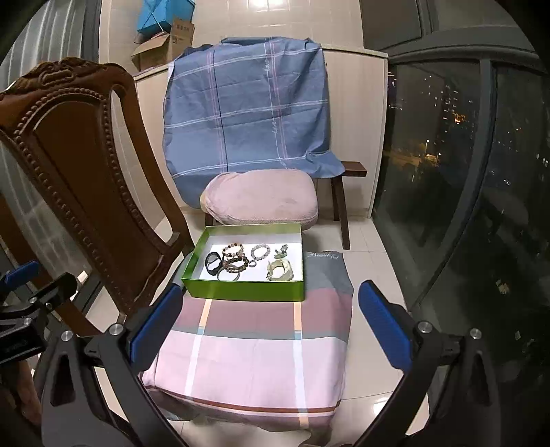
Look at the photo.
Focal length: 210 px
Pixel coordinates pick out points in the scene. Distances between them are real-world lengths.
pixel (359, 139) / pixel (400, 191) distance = 38.5 centimeters
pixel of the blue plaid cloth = (248, 106)
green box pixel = (240, 288)
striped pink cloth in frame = yes
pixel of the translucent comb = no translucent comb in this image
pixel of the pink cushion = (261, 199)
